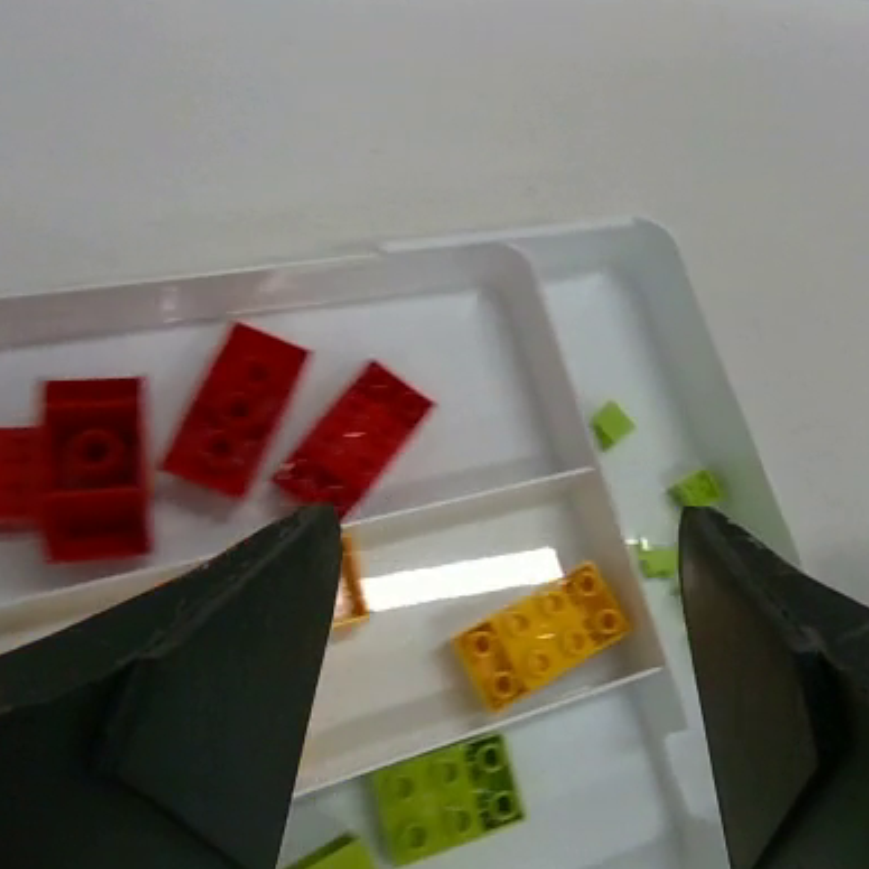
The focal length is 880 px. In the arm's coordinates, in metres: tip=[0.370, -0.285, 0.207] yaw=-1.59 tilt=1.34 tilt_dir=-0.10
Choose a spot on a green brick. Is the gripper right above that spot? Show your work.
Green brick: pixel (610, 426)
Where the gripper would land: (353, 687)
Error right in the picture: about 0.101 m
Error up in the picture: about 0.116 m
Picture right, in the arm's axes = (cos(yaw), sin(yaw)) = (cos(-1.59), sin(-1.59)) = (-0.019, -1.000)
Picture up, in the arm's axes = (-sin(yaw), cos(yaw)) = (1.000, -0.019)
Move = error right * picture right + error up * picture up = 0.101 * (-0.019, -1.000) + 0.116 * (1.000, -0.019) = (0.114, -0.103) m
Goal = tip + move = (0.370, -0.285) + (0.114, -0.103) = (0.484, -0.388) m
Distance to move = sqrt(0.114^2 + (-0.103)^2) = 0.154 m
Lined up (within 0.02 m)? 0.154 >= 0.02, so no
